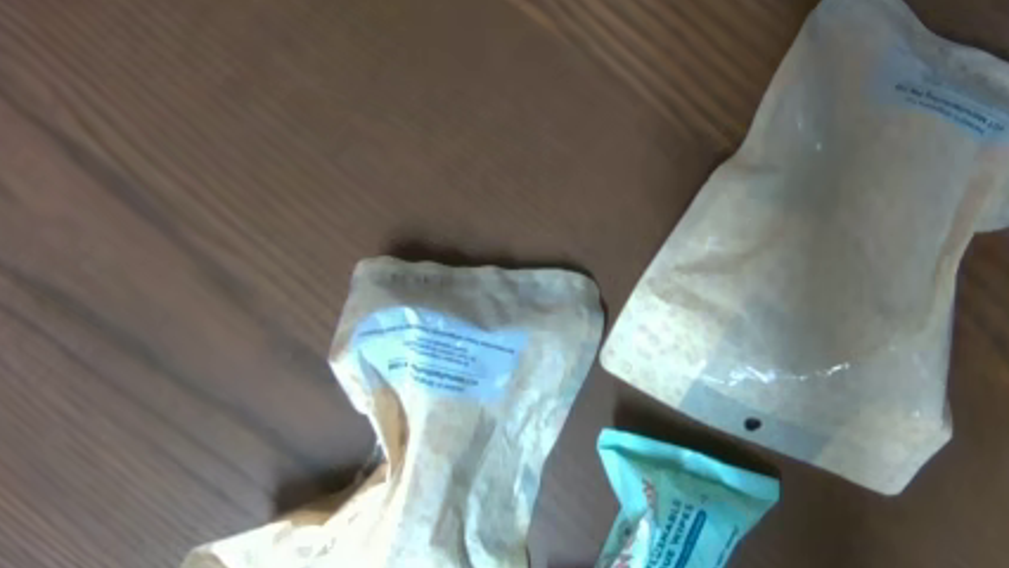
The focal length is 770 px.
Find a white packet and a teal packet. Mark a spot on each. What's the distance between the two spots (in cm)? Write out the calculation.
White packet: at (913, 150), depth ≈ 32.0 cm
Teal packet: at (695, 500), depth ≈ 32.6 cm
Gap across the image ≈ 17.3 cm
Depth gap = 32.6 − 32.0 = 0.6 cm
Straight-line distance = √(gap across the image² + depth gap²) = √(17.3² + 0.6²) = 17.3 cm
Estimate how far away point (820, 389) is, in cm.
33.5
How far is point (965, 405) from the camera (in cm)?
36.7
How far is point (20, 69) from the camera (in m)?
0.370
